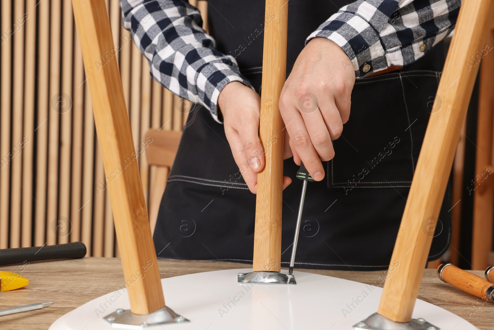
the depth at the shirt cuff seen at [354, 42]?
[1] 480.5 cm
[2] 252.5 cm
[3] 132.7 cm
[4] 69.8 cm
=> 4
